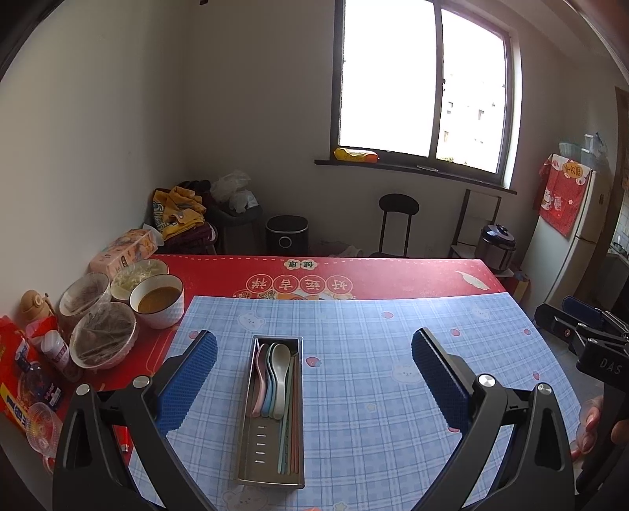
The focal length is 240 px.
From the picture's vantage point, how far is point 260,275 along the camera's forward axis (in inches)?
27.08

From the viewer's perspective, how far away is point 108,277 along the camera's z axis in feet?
1.647

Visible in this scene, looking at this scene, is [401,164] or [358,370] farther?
[401,164]

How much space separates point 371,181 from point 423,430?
4.247ft

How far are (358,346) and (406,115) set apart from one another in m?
1.453

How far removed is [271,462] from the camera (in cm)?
27.0

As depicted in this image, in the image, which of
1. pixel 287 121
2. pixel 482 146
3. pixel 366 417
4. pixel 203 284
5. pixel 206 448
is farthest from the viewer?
pixel 482 146

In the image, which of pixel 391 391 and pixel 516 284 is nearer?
pixel 391 391

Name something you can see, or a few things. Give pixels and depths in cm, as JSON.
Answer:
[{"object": "blue checked mat", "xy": [354, 353], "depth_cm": 46.5}, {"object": "red tablecloth", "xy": [393, 275], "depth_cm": 70.5}, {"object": "tissue box", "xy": [125, 251], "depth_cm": 61.7}, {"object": "narrow metal utensil tray", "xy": [247, 440], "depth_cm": 29.8}]

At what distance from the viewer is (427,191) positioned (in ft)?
4.509

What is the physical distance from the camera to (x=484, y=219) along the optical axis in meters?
1.473

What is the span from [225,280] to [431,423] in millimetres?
620

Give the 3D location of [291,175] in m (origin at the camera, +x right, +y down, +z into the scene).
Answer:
(-0.120, -0.492, 1.318)

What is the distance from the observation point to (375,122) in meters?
1.294

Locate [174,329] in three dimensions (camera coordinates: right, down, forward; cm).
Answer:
(-32.5, 16.0, 48.8)

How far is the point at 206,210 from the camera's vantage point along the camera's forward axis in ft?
3.488

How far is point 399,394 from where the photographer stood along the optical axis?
381 mm

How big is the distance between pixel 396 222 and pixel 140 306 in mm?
1404
